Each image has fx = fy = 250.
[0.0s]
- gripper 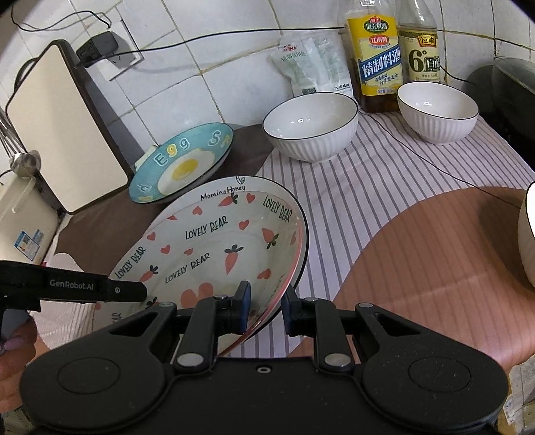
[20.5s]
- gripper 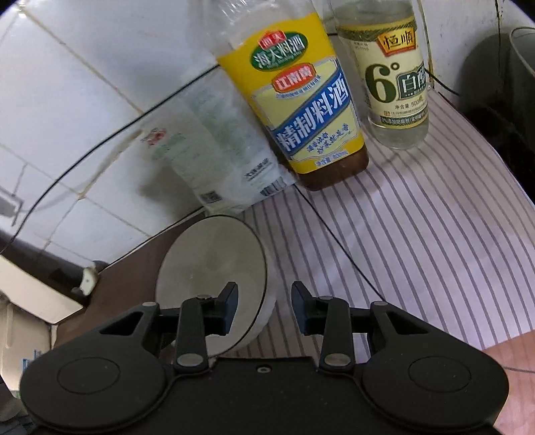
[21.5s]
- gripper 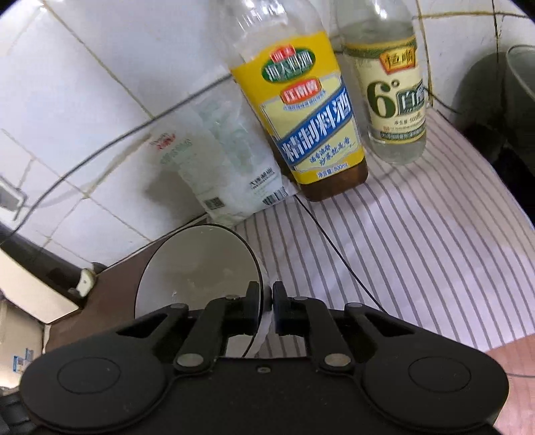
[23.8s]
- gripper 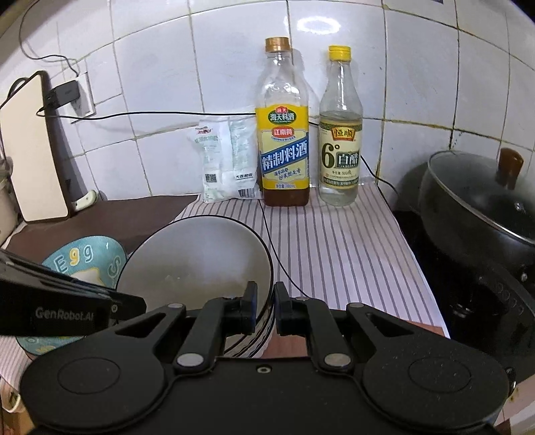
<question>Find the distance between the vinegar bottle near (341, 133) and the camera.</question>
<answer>12.6 in</answer>
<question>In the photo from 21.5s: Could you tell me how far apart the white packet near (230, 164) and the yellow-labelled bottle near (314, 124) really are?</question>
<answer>3.6 in</answer>
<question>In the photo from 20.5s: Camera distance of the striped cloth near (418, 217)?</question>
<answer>7.4 in</answer>
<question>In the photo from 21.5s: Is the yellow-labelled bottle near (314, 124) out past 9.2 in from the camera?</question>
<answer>No</answer>
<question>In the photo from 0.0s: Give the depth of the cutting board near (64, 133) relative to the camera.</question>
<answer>14.4 in</answer>
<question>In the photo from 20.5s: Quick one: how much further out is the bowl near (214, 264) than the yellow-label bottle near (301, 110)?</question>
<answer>1.7 in</answer>
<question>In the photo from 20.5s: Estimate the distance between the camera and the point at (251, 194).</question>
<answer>9.8 in</answer>
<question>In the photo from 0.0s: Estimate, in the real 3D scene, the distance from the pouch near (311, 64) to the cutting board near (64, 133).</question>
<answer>19.5 in</answer>
